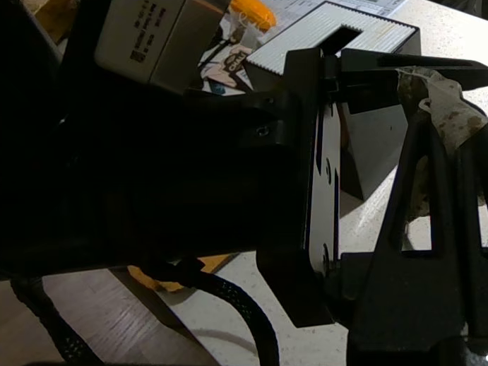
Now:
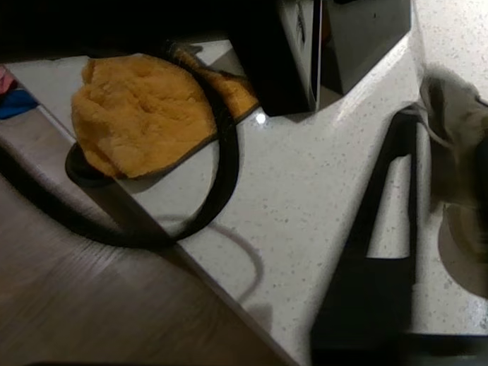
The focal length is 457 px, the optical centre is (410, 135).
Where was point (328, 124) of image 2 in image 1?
[351, 230]
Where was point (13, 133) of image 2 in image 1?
hidden
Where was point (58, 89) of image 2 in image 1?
hidden
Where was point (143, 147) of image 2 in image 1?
hidden
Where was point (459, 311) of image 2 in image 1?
out of view
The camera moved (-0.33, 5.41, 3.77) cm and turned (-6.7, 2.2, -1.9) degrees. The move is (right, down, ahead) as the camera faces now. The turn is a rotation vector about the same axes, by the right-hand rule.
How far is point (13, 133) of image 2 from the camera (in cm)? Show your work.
Match in image 1: hidden, so can't triangulate
Estimated depth ≈ 157.9 cm
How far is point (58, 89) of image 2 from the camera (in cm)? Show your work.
Match in image 1: hidden, so can't triangulate
Estimated depth ≈ 47.7 cm
